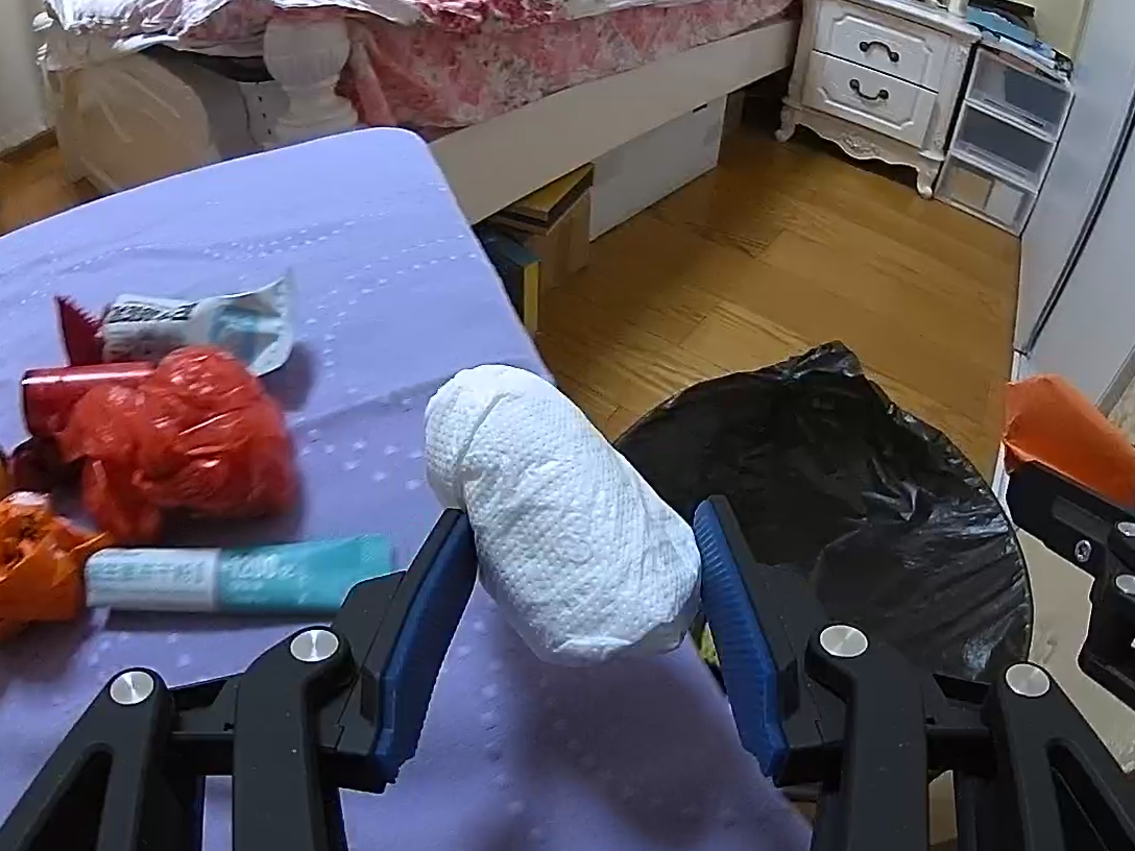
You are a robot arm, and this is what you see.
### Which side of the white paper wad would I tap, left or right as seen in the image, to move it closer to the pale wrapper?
right

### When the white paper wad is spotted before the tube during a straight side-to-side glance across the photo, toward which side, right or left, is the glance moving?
left

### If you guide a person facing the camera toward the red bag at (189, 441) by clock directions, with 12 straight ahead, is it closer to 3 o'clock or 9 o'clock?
3 o'clock

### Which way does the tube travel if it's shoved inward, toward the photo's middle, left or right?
right

